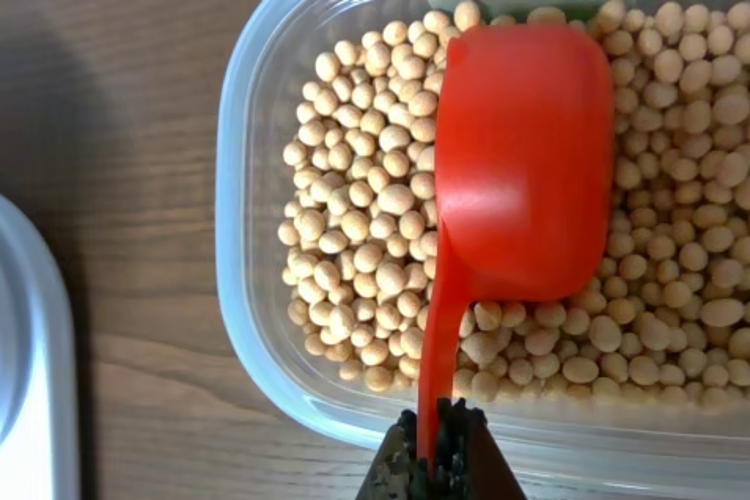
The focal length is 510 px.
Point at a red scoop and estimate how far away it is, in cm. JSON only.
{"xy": [525, 117], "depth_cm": 10.1}
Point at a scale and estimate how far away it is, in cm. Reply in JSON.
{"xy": [2, 461], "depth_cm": 22.5}
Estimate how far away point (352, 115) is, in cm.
13.2
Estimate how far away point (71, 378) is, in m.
0.229
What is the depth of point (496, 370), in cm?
12.1
